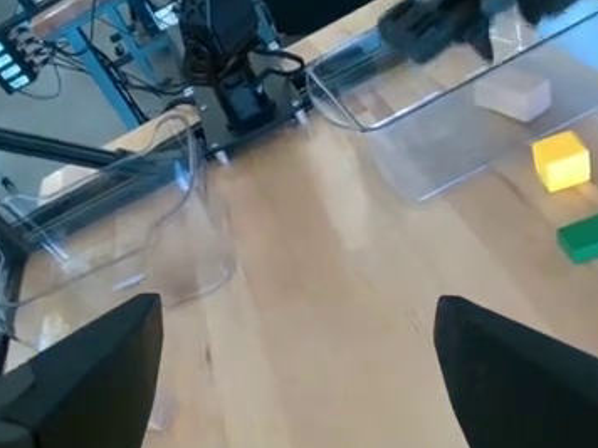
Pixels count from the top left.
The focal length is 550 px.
The z-distance from the camera to the surface at <449, 371> is 10.2 cm.
As the crow flies, the surface at <311, 56> to the surface at <372, 281> is 41.3 cm.
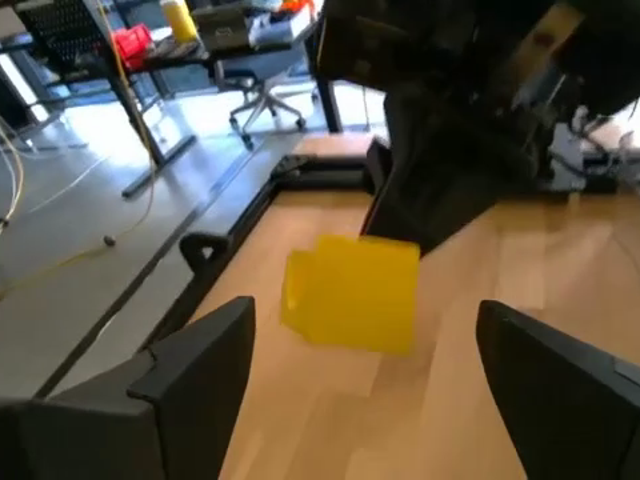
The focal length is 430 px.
The z-distance from the camera to the surface at <164, 43> is 223.5 cm.
As the crow flies, the surface at <568, 148> to the surface at <526, 327> is 55.1 cm.
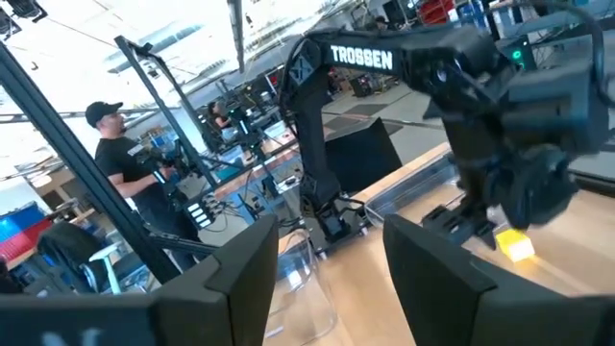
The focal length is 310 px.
The z-distance from the camera to the surface at <492, 91> is 30.2 cm.
As the crow flies, the surface at <467, 61> to the surface at <492, 91> is 3.8 cm.
